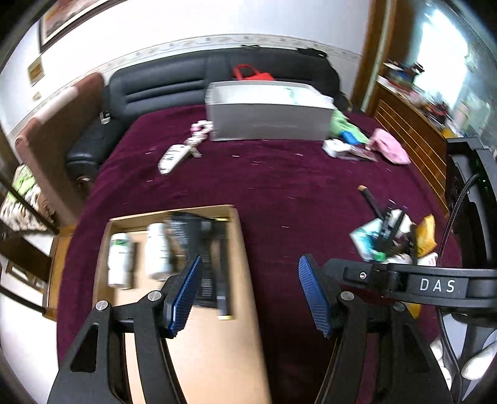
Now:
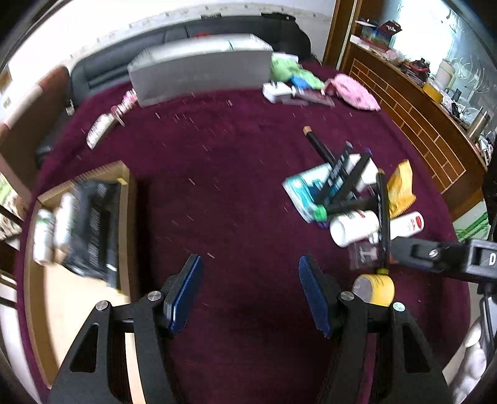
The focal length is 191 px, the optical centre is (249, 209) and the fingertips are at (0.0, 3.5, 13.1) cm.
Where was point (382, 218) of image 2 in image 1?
[413, 258]
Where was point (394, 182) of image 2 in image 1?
[421, 231]
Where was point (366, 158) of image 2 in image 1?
[403, 213]
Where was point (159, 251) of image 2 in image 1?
[263, 284]
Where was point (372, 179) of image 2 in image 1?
[407, 229]
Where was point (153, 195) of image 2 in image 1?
[250, 233]
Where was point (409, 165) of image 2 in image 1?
[432, 218]
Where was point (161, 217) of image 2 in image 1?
[261, 254]
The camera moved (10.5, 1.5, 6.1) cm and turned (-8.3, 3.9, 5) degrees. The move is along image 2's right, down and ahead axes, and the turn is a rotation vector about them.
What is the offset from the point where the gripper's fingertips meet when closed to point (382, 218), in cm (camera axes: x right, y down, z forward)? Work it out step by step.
In image 1: (413, 258)
Lens distortion: too large to triangulate
Depth by eye: about 18.6 cm
Right of the camera: about 15.8 cm
Down from the camera: about 1.1 cm
Offset = (right, down, depth) - fingertips = (15.8, 1.1, 18.6) - (0.0, 3.5, 13.1) = (15.8, -2.4, 5.5) cm
If I closed now, would that point be between the fingertips? no
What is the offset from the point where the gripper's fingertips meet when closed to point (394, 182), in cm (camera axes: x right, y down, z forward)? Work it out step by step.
In image 1: (421, 231)
Lens distortion: too large to triangulate
Depth by eye: about 20.2 cm
Right of the camera: about 19.9 cm
Down from the camera: about -3.7 cm
Offset = (right, down, depth) - fingertips = (19.9, -3.7, 20.2) - (0.0, 3.5, 13.1) = (19.9, -7.2, 7.1) cm
If I closed now, would that point be between the fingertips? no
